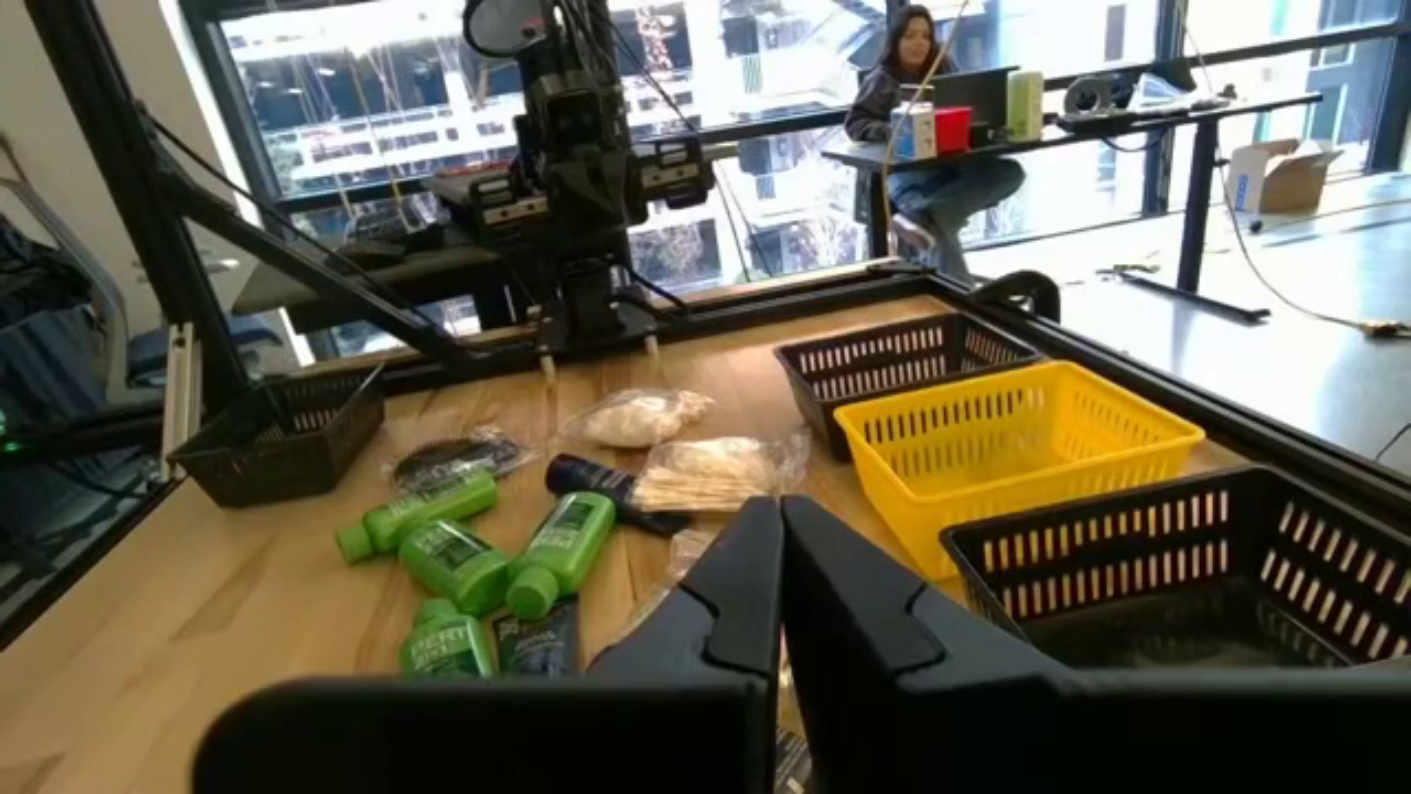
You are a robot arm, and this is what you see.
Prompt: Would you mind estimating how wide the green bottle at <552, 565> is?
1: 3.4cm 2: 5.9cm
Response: 1

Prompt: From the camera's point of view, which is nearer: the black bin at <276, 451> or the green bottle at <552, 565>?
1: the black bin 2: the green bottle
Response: 2

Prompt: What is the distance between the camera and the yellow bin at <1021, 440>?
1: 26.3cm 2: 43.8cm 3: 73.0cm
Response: 2

